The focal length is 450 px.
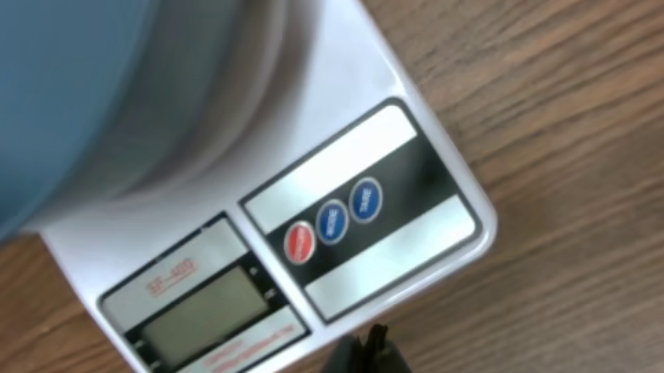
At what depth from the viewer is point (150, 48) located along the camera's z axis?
0.273 feet

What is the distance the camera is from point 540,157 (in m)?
0.155

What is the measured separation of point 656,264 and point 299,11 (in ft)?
0.495

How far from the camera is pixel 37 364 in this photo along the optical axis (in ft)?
0.718

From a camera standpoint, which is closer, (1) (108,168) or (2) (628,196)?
(1) (108,168)

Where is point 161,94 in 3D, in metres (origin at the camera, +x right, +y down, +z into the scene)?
(-0.036, -0.020, 0.100)

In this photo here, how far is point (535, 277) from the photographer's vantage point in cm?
15.8

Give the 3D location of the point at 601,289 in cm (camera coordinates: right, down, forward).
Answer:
(9.7, 3.7, 15.2)

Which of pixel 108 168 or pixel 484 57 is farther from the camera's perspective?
pixel 484 57

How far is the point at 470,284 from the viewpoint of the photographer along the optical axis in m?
0.164

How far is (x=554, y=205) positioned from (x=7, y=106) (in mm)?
192

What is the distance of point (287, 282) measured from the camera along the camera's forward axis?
16.4 centimetres

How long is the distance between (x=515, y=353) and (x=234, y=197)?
0.119 metres

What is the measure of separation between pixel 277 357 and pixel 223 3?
123 millimetres

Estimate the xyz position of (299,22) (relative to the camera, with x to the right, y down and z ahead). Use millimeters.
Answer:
(-10, -54, 150)

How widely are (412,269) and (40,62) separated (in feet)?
0.466

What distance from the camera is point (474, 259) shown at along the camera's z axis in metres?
0.151

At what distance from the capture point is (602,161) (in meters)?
0.149

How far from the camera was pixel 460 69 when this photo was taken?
0.526ft

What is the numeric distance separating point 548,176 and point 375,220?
0.065 m

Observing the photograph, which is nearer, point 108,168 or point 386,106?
point 108,168
